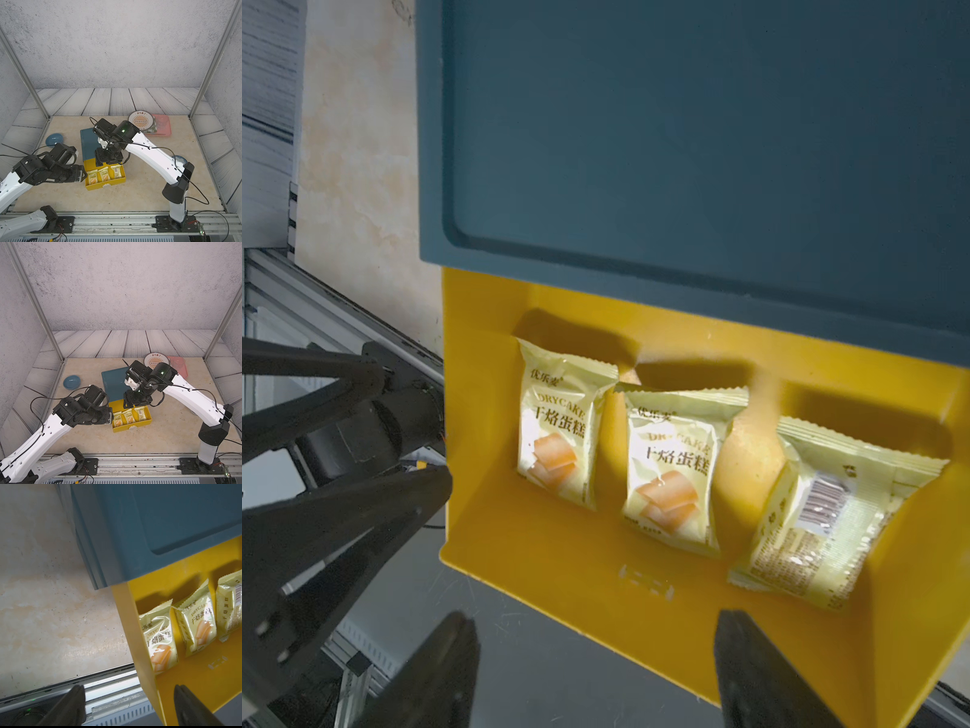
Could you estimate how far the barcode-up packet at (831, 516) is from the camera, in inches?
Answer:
6.4 inches
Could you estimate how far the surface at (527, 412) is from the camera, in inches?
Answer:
8.3 inches
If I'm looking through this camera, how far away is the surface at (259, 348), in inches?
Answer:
6.1 inches
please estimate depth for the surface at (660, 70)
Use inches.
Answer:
4.0 inches
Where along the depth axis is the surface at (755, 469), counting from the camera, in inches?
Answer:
7.5 inches
